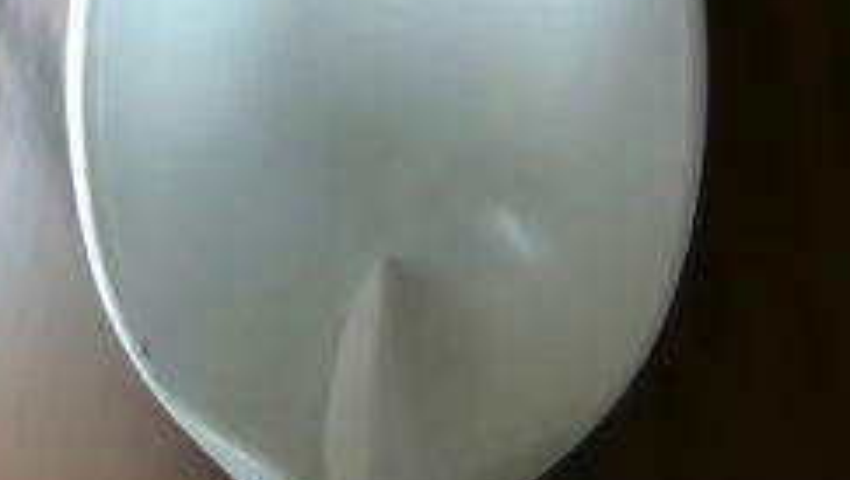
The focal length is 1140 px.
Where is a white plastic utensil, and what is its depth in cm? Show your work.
Pixel: (390, 29)
Opposite edges: (68, 101), (701, 101)
Span in the image = 701 - 68 = 633 px
True span ≈ 4.2 cm
Distance = focal length * true span / span in the image = 1140 * 4.2 / 633 = 7.6 cm
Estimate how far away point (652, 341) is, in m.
0.084
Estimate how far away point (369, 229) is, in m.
0.079
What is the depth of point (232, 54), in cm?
7.3
